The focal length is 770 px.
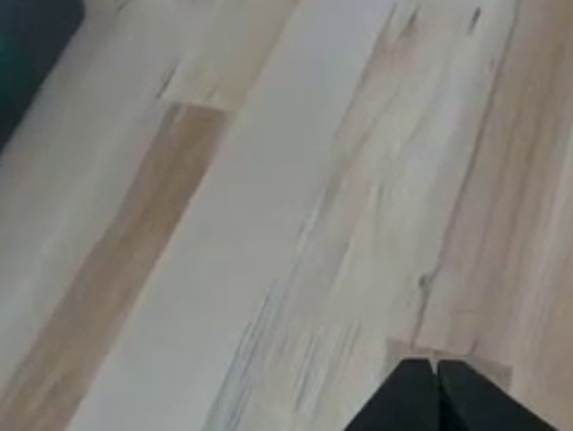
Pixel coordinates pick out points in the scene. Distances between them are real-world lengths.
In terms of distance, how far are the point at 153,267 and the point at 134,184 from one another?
4.3 centimetres

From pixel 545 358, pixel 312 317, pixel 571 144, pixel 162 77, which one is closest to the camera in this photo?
pixel 545 358

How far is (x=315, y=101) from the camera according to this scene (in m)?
0.317

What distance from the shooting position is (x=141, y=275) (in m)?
0.282

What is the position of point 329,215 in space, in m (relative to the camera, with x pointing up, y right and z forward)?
(0.000, 0.016, 0.280)

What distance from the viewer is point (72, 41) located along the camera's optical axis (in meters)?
0.374

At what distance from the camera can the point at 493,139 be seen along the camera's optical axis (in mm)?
285

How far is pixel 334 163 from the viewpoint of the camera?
29.5 cm

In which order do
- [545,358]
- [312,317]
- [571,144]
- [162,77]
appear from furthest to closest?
[162,77], [571,144], [312,317], [545,358]

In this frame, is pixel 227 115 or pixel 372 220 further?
pixel 227 115

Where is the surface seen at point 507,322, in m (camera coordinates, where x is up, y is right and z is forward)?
(-0.034, 0.071, 0.238)

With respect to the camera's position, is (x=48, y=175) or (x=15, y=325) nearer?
(x=15, y=325)

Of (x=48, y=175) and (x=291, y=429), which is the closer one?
(x=291, y=429)

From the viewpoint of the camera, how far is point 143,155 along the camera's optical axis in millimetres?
318

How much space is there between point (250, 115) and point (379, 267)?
94 millimetres

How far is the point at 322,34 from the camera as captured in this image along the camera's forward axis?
1.118ft

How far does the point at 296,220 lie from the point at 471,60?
0.102m

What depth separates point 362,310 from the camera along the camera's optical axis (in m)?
0.253

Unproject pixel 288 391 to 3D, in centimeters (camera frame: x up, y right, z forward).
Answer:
(-5.5, 0.1, 24.1)

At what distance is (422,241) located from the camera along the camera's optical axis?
26.4 cm

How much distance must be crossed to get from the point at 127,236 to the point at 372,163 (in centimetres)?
9.5

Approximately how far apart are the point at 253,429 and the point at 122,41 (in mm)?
205

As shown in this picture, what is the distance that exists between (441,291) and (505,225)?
0.034 meters
